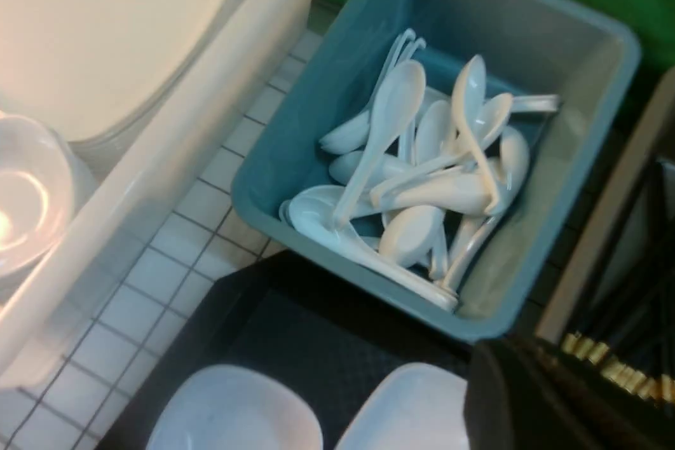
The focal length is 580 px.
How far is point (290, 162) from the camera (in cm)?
45.9
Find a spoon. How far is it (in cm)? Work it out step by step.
Location: (399, 96)
Opposite edges: (347, 221), (414, 61)
Size in pixels = √((414 − 347)² + (221 − 61)²) = 173 px
True size ≈ 14.4 cm
Depth = focal length × true size ÷ size in pixels = 580 × 14.4 ÷ 173 = 48.3 cm
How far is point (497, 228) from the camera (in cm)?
47.4
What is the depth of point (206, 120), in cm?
42.0
